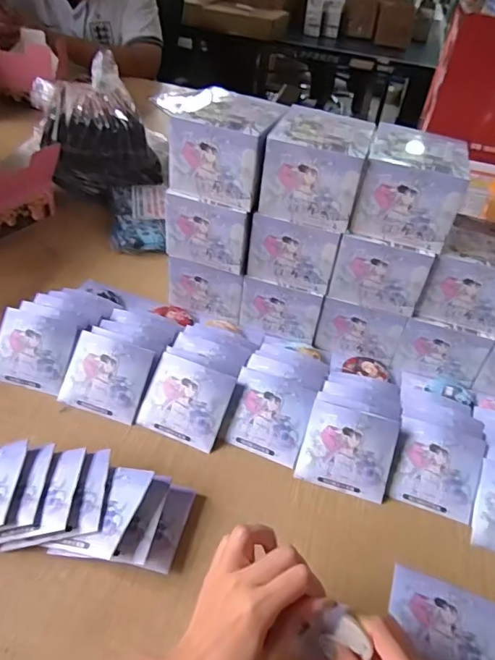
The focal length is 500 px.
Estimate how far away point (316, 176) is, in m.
0.549
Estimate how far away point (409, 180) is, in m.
0.543
